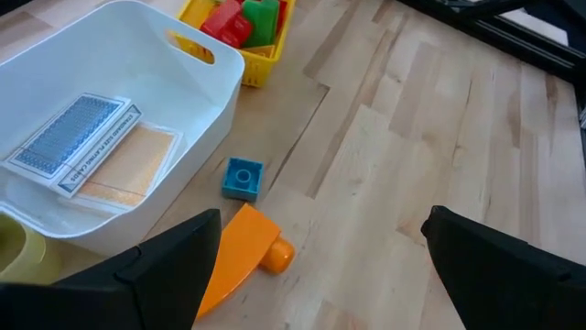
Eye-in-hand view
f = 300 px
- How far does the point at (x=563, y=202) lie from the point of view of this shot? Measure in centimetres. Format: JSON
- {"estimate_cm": 36.6}
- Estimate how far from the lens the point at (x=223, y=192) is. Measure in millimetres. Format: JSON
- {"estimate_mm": 268}
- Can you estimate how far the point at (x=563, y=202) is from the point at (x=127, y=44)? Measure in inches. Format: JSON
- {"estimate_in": 21.0}
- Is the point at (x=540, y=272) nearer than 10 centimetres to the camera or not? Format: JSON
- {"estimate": true}
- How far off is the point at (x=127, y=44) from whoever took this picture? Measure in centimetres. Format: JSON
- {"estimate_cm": 29.1}
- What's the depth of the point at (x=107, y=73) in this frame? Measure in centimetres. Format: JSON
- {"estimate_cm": 29.1}
